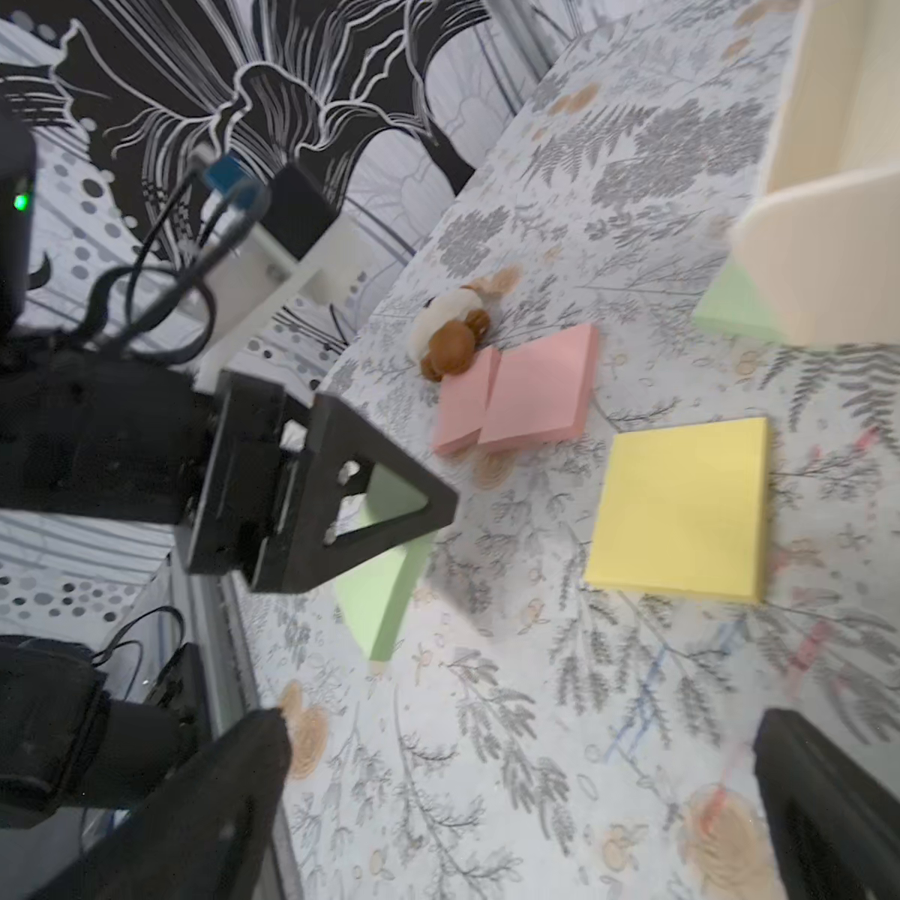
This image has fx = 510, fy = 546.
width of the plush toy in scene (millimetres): 74
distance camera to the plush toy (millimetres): 403
